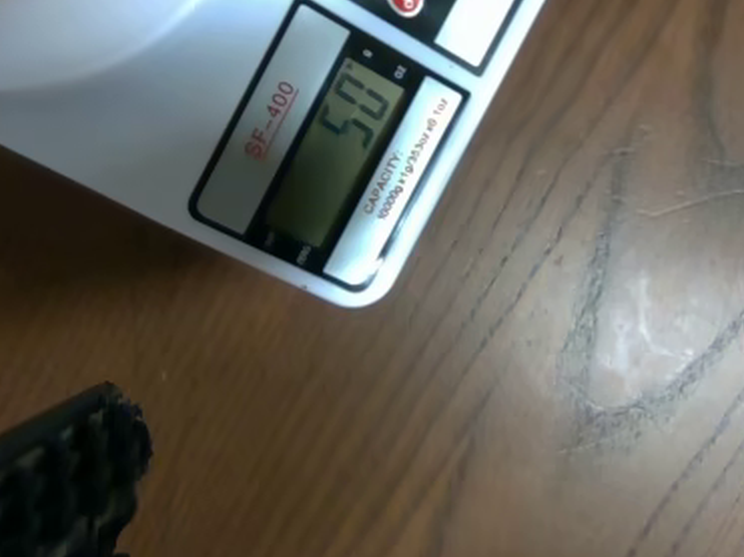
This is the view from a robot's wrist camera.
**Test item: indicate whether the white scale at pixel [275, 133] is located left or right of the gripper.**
The white scale lies to the gripper's left.

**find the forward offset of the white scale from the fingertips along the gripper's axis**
Ignoring sideways offset, the white scale is ahead of the fingertips along the gripper's pointing direction by 3.9 inches.

